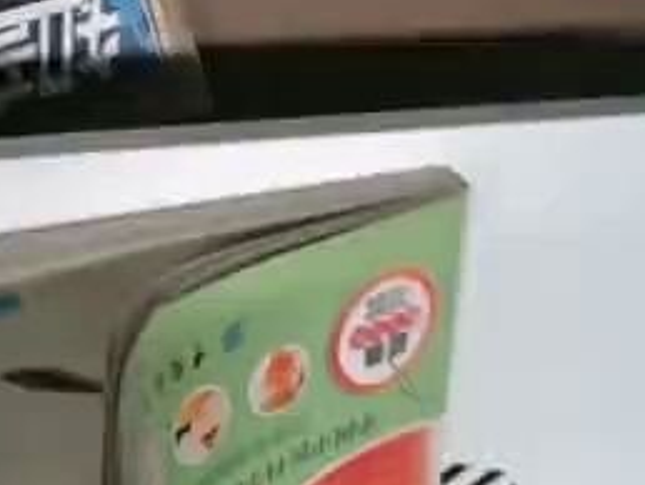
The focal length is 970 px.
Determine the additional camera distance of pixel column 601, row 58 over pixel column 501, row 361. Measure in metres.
0.109 m

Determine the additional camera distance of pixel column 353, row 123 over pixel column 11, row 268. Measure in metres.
0.030 m

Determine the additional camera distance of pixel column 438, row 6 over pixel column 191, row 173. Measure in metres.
0.141 m

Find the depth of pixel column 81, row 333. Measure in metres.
0.194 m

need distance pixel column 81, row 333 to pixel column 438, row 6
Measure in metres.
0.193 m

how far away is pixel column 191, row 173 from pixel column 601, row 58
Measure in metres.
0.219 m

